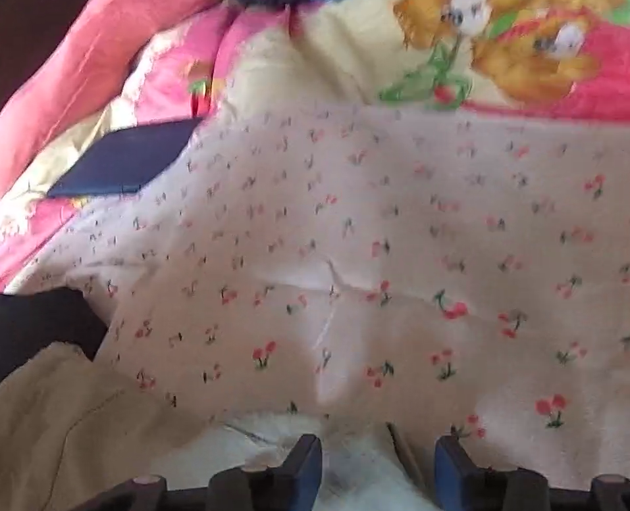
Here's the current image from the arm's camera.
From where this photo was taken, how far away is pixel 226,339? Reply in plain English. Roughly 0.285m.
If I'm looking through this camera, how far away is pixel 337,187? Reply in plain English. Its depth is about 0.319m.
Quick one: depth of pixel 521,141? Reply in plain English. It's 0.310m away.
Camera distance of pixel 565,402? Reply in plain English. Maybe 0.166m.
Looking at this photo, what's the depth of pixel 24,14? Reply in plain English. 0.817m from the camera.
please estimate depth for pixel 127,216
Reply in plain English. 0.480m, roughly.
